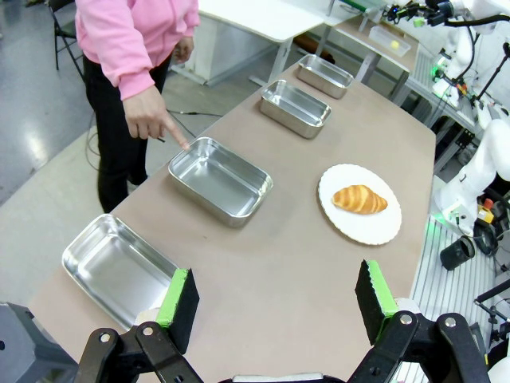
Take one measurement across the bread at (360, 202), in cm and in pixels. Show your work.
Physical span ≈ 6.7 cm
Edges: (360, 184), (360, 214)
Span in the image = 214 - 184 = 30 px
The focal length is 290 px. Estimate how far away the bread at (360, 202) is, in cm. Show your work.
Depth = focal length × physical span / span in the image = 290 × 6.7 / 30 = 64.8 cm
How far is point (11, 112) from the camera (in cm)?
159.9
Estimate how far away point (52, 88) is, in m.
1.842
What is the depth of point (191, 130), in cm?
189.8
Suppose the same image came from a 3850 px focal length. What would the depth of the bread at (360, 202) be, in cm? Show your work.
Depth = focal length × physical span / span in the image = 3850 × 6.7 / 30 = 859.8 cm
